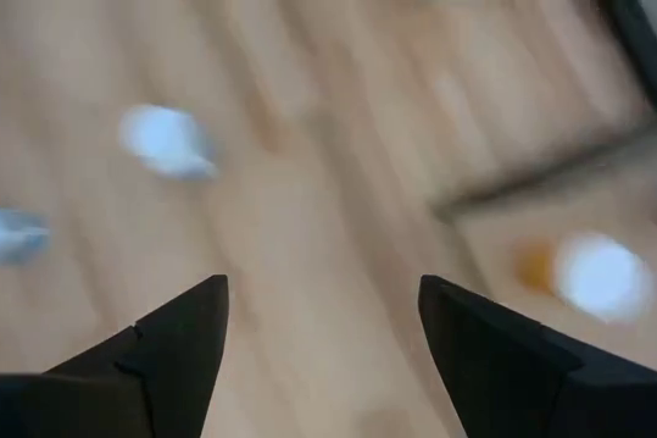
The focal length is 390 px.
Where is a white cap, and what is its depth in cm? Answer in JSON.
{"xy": [603, 275], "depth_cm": 22.8}
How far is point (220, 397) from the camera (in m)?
0.358
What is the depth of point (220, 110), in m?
0.374
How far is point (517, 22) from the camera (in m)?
0.351
